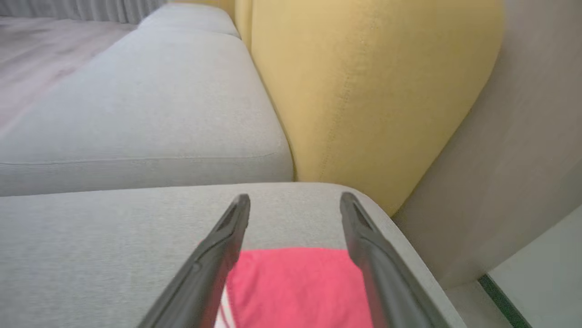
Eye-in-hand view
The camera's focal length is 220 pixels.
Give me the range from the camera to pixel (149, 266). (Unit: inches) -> About 8.5 inches.
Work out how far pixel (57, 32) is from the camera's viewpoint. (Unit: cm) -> Somewhere near 227.0 centimeters.
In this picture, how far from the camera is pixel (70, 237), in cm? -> Maybe 22.8 centimeters.
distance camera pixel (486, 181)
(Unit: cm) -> It's 44.0 centimeters away.
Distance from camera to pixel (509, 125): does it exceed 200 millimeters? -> yes
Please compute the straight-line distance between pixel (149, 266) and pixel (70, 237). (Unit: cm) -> approx 9.9 centimeters
